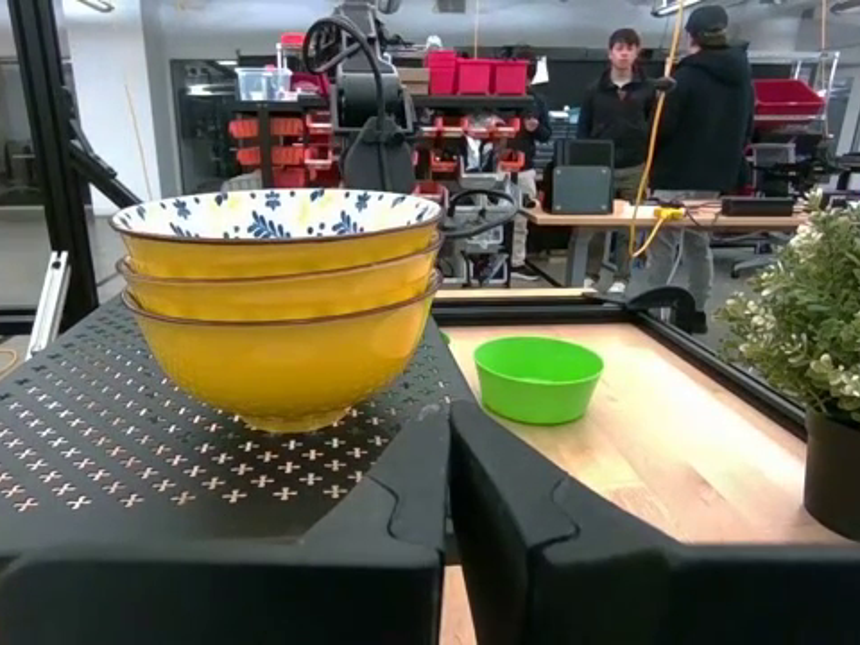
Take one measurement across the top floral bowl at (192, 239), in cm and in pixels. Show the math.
Real size ≈ 10.0 cm
Opposite edges: (125, 242), (436, 222)
Size in the image = √((436 - 125)² + (242 - 222)²) = 312 px
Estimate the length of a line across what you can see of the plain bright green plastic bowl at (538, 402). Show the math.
Real size ≈ 10.6 cm
Opposite edges: (479, 380), (597, 380)
Size in the image = 597 - 479 = 118 px
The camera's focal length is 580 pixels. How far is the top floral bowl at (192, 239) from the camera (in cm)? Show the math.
Depth = focal length × real size / size in the image = 580 × 10.0 / 312 = 18.6 cm
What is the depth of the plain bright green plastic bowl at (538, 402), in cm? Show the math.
Depth = focal length × real size / size in the image = 580 × 10.6 / 118 = 52.1 cm
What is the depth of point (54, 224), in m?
0.765
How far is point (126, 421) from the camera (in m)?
0.241
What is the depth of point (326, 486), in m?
0.197
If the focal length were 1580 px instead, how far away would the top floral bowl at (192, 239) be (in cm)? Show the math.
Depth = focal length × real size / size in the image = 1580 × 10.0 / 312 = 50.6 cm
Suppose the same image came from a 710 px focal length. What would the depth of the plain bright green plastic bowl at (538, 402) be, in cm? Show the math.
Depth = focal length × real size / size in the image = 710 × 10.6 / 118 = 63.8 cm
